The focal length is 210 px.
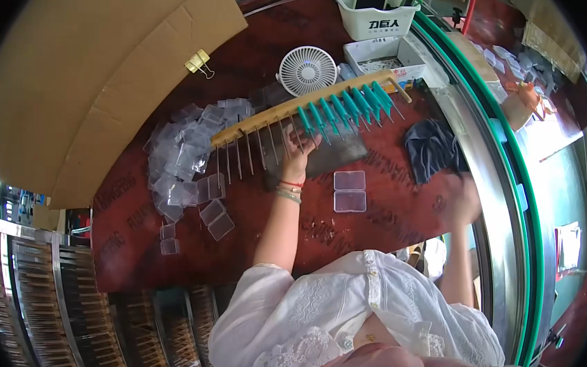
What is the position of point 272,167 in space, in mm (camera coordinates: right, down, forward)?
(-60, -45, 599)

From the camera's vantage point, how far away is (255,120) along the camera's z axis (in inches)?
19.08

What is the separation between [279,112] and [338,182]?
9.06 inches

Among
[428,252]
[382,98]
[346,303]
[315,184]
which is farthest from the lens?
[428,252]

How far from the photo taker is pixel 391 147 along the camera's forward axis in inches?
21.18

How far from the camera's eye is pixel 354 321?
0.715ft

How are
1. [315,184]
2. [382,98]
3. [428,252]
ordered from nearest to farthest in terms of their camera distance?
1. [382,98]
2. [315,184]
3. [428,252]

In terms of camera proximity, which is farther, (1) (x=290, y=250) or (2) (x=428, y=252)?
(2) (x=428, y=252)

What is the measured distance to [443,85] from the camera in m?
0.50

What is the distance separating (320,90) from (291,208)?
0.28 metres

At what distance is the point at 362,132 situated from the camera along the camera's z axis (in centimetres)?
57.2

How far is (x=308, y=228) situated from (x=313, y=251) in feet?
0.20

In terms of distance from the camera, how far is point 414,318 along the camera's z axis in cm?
19.5

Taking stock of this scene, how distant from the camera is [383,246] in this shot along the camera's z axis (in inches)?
19.04

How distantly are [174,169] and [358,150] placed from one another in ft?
1.90

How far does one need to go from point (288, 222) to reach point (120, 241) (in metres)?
0.54

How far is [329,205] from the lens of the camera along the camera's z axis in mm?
541

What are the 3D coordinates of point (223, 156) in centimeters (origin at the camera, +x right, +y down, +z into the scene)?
(-23.2, -9.0, 67.5)

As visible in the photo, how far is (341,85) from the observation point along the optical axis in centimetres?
45.6

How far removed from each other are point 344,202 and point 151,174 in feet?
2.02

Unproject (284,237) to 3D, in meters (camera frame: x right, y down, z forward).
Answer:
(-0.019, 0.112, 0.429)

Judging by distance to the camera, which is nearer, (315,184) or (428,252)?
(315,184)
